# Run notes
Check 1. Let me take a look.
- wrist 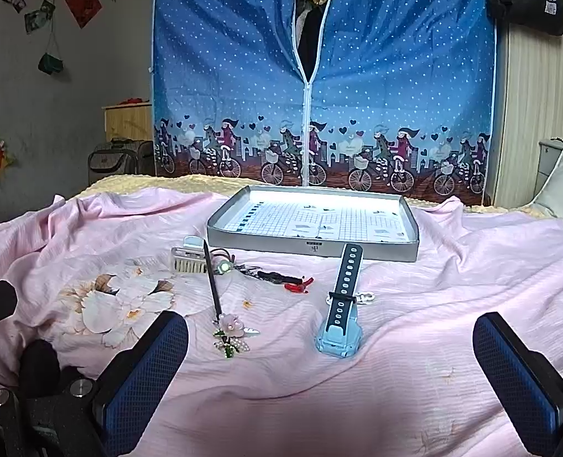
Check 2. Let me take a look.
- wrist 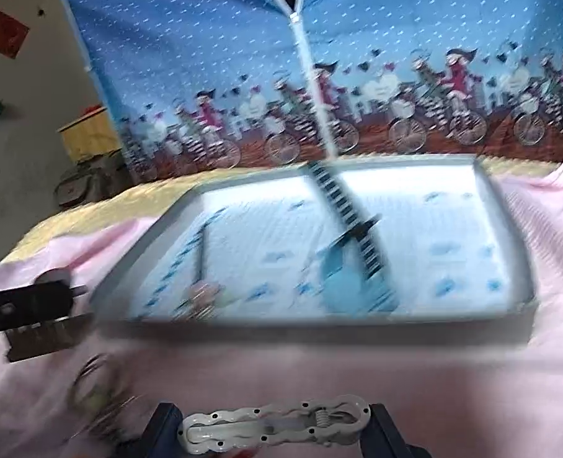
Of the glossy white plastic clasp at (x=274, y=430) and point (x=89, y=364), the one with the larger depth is point (x=89, y=364).
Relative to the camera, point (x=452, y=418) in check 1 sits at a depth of 0.210 m.
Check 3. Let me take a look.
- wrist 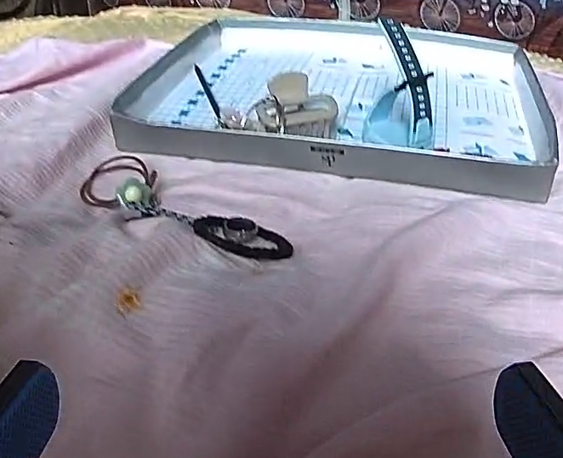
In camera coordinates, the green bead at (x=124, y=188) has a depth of 0.344 m.
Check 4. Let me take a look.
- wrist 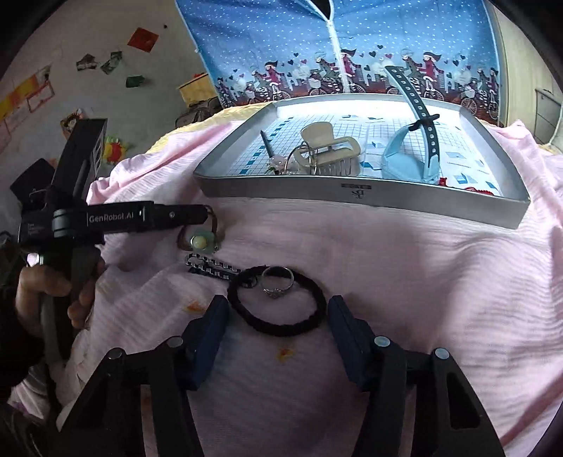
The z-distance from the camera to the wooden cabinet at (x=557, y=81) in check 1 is 1.011 m.
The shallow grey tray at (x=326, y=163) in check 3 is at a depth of 0.364 m.
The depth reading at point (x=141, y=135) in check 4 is 1.633 m.
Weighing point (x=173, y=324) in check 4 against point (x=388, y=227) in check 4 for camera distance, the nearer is point (x=173, y=324) in check 4.
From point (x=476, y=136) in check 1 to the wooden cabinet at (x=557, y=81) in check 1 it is 0.505 m.
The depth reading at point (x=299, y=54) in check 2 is 0.971 m.
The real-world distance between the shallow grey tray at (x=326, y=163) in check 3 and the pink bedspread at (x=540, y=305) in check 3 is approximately 0.180 m.
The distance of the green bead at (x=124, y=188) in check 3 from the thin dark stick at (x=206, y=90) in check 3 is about 0.178 m.
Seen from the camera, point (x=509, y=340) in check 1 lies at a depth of 0.076 m.
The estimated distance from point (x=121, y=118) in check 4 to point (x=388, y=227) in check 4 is 2.331 m.
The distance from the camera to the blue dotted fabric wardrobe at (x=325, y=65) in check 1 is 1.243 m.
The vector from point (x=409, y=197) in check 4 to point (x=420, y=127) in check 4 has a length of 0.055 m.
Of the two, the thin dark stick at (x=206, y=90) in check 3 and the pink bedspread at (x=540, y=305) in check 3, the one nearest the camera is the pink bedspread.
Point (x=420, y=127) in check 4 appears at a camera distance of 0.114 m.
